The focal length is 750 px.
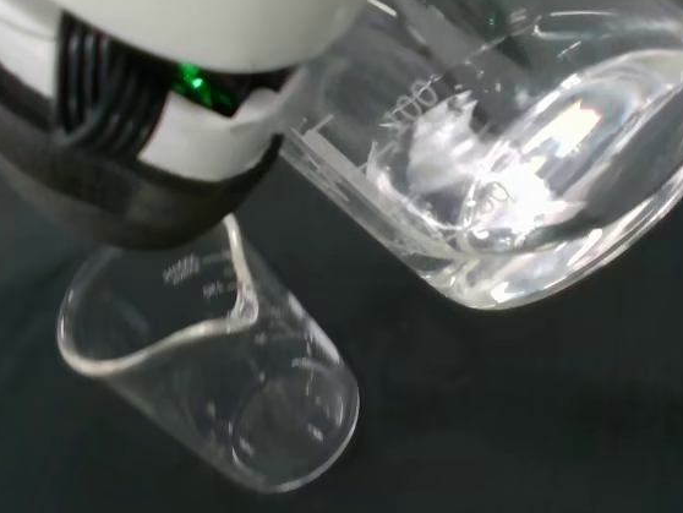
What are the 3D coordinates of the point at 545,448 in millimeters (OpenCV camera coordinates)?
(68, 64, 252)

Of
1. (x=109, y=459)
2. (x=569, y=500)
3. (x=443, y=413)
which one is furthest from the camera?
(x=109, y=459)

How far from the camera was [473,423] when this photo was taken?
0.269 meters

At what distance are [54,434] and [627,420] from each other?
0.848 ft

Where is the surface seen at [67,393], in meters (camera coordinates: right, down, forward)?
(-0.137, 0.069, 0.375)

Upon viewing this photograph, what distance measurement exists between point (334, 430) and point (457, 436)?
4.8cm

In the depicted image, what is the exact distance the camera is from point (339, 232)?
0.366 metres

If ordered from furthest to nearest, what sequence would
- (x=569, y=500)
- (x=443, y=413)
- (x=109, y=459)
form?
1. (x=109, y=459)
2. (x=443, y=413)
3. (x=569, y=500)

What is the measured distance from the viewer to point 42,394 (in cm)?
38.2

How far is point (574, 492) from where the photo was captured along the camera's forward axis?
23.9 cm

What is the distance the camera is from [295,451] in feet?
0.925

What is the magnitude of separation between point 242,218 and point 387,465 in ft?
0.591

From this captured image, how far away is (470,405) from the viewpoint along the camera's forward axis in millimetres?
274

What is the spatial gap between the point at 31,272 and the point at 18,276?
0.035 feet

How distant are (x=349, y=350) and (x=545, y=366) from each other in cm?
8.2

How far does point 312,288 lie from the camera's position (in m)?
0.348

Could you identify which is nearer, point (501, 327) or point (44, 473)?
point (501, 327)

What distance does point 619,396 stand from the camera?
0.252 meters

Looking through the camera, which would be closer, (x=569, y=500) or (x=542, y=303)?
(x=569, y=500)

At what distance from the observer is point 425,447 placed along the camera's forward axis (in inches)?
10.66

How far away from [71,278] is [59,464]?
0.426 ft

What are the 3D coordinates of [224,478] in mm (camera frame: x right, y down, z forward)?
(-47, 89, 299)

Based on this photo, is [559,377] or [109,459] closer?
[559,377]
